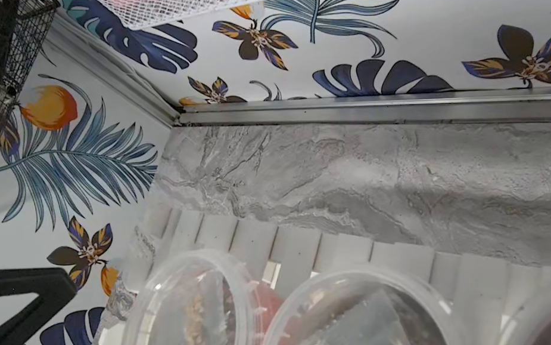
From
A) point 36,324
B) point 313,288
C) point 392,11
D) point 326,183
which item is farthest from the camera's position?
point 326,183

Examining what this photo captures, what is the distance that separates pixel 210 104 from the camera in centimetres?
82.2

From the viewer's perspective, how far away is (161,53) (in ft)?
2.359

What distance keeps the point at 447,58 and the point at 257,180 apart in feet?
1.065

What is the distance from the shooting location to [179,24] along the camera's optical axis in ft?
2.074

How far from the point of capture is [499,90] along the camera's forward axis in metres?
0.494

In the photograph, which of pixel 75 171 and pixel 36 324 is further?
pixel 75 171

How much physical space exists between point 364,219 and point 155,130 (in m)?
0.514

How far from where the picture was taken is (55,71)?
2.363 feet

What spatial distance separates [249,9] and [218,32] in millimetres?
83

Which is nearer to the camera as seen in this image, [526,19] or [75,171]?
[526,19]

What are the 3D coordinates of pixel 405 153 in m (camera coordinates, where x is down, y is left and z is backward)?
(-0.022, -0.175, -0.528)

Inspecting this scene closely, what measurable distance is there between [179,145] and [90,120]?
153 millimetres

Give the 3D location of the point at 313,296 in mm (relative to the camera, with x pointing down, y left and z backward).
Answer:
(38, -13, -128)

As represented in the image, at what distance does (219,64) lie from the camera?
0.693 m

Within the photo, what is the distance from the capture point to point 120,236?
32.16 inches

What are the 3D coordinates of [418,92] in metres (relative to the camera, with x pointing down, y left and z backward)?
(-0.102, -0.202, -0.562)

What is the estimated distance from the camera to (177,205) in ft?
2.429

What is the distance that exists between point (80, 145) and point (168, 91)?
0.187m

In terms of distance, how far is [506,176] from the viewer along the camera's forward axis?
440mm

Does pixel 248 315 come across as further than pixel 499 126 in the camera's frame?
No

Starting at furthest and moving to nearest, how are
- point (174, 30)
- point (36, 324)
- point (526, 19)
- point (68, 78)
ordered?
1. point (68, 78)
2. point (174, 30)
3. point (526, 19)
4. point (36, 324)

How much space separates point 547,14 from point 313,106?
0.343m
